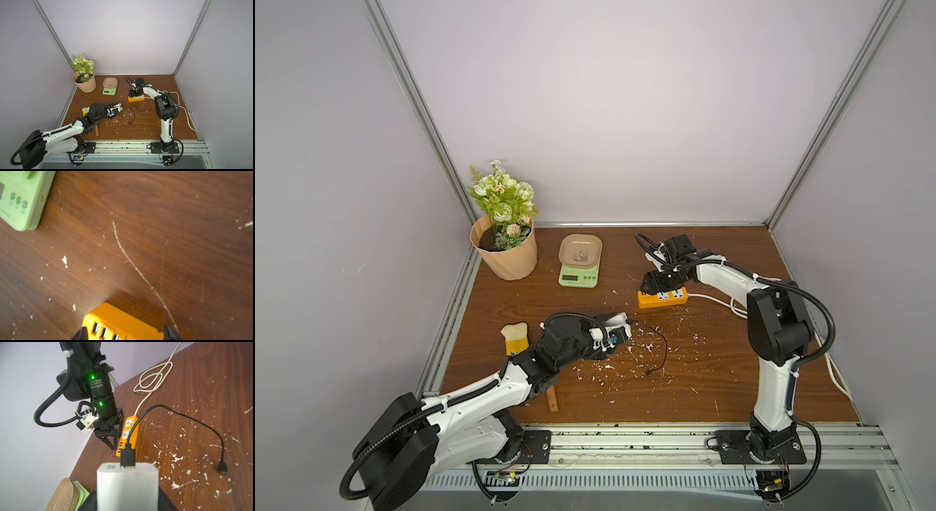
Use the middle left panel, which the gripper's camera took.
The orange plastic power strip at <132, 323>, left or right of the fingertips, and how much? (Unit: centimetres)
0.9 centimetres to the right, roughly.
How far ahead of your fingertips is the orange plastic power strip at <132, 323>, counting only the way the gripper faces? (Unit: centimetres)
Roughly 1.9 centimetres.
